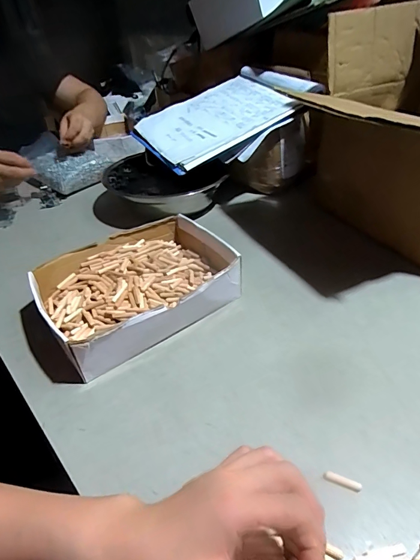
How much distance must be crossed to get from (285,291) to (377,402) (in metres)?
0.190

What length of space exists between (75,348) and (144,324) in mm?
76

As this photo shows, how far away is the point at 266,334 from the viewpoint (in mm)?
449

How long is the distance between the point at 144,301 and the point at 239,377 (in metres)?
0.160

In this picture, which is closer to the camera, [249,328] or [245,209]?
[249,328]

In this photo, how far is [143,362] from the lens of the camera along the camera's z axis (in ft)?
1.409

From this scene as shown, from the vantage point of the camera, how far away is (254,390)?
0.387 metres

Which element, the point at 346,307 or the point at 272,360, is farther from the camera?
the point at 346,307

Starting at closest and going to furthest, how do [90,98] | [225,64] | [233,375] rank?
[233,375] → [225,64] → [90,98]

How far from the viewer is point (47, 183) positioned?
854mm

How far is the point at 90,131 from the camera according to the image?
1.224m

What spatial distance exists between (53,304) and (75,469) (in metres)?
0.233

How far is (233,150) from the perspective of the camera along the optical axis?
0.633 metres

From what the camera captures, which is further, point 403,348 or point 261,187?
point 261,187

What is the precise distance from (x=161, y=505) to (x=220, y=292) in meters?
0.257

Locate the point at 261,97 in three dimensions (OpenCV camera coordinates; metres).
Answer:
(0.098, -0.350, 0.694)

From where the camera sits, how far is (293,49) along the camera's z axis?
0.753 metres

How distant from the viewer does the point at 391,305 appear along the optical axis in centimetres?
47.8

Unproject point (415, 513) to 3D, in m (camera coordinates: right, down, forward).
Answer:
(0.165, 0.188, 0.291)

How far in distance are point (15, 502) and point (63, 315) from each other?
0.226 metres

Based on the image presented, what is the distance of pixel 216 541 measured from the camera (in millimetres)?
226

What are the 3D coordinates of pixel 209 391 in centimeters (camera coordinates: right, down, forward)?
(-0.1, 12.1, 39.2)

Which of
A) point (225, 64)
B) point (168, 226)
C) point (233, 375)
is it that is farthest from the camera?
point (225, 64)
